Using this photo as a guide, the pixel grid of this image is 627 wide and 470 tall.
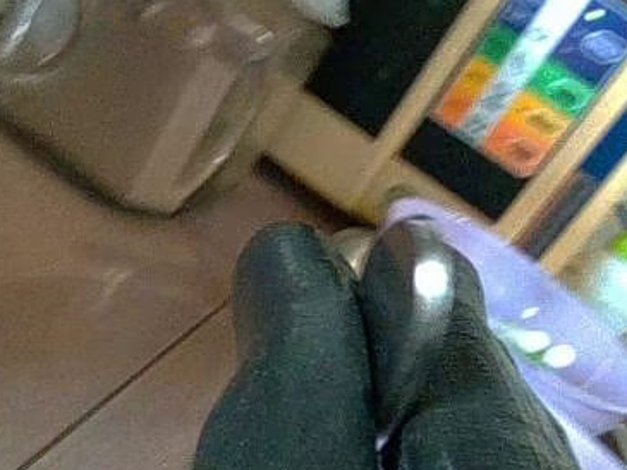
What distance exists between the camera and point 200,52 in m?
0.28

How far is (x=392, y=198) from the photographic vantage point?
1.364ft

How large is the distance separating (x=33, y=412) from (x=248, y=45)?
16.3 centimetres

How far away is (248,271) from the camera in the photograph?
92mm

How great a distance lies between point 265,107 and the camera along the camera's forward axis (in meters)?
0.33

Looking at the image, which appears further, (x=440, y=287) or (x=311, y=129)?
(x=311, y=129)

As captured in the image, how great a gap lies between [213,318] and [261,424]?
0.24m

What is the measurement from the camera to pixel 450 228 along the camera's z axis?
37.3cm

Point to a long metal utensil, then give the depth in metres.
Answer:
(407, 283), 0.071 metres

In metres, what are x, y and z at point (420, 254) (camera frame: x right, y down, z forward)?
(0.011, 0.002, 0.072)

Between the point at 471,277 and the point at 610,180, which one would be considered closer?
the point at 471,277

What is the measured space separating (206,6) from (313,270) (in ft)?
0.71

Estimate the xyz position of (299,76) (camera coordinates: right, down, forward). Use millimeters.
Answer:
(-7, -77, 338)

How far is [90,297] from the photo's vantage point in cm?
26.2

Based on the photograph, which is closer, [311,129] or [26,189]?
[26,189]

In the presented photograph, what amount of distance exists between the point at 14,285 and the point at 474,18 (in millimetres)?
272

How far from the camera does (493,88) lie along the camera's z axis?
384 millimetres

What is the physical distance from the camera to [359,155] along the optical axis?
1.360 feet
